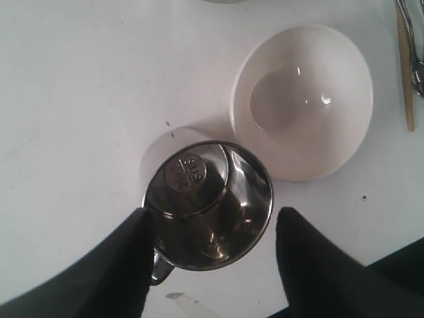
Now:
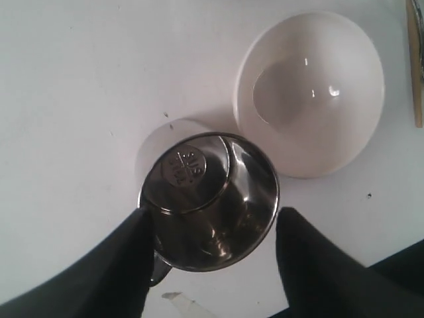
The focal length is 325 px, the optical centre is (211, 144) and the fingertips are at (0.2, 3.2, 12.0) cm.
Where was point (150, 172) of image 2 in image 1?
[153, 178]
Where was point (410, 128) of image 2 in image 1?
[402, 132]
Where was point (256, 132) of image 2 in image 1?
[253, 139]
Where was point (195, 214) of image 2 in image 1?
[196, 218]
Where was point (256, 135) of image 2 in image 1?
[251, 142]
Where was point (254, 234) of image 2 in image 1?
[250, 236]
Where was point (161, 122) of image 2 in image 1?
[163, 130]
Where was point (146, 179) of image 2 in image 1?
[150, 185]
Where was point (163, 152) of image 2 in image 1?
[165, 159]
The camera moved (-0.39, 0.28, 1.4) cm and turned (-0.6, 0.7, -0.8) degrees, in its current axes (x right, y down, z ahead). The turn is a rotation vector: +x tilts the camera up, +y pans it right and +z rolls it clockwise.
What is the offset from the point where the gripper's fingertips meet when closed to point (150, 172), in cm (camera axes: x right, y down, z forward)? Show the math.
In image 1: (153, 178)
Lens distortion: small
With the camera's turn undone = (153, 178) rotated by (0.6, -0.7, 0.8) degrees = (149, 174)
Disparity in y = 174 - 172 = 2 px, too small to triangulate
Depth by eye: about 17.2 cm
Right of the camera = (x - centre x) * depth / focal length = (150 - 211) * 17.2 / 325 = -3.2 cm
Down from the camera = (y - centre y) * depth / focal length = (172 - 144) * 17.2 / 325 = 1.5 cm
From the fingertips = (right, down, depth) - fingertips = (-3.2, 1.5, 17.2) - (0.2, 3.2, 12.0) = (-3.4, -1.7, 5.2) cm
Would the fingertips close on that exact spot? no
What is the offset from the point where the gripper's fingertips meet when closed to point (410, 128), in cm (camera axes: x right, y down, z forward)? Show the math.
In image 1: (402, 132)
Lens distortion: small
With the camera's turn undone = (402, 132) rotated by (0.6, -0.7, 0.8) degrees = (397, 131)
Disparity in x = 397 - 410 = -13 px
Pixels from centre = 397 - 211 = 186 px
Depth = (focal length * move right - pixels from centre * move ahead) / disparity = (325 * (-0.39) - 186 * 1.4) / (-13) = (-126.75 - 260.4) / (-13) = -387.15 / (-13) = 29.8 cm
Right of the camera: about 18.0 cm
Down from the camera: about -1.4 cm
From the fingertips = (right, down, depth) - fingertips = (18.0, -1.4, 29.8) - (0.2, 3.2, 12.0) = (17.8, -4.6, 17.8) cm
Would the fingertips close on that exact spot? no
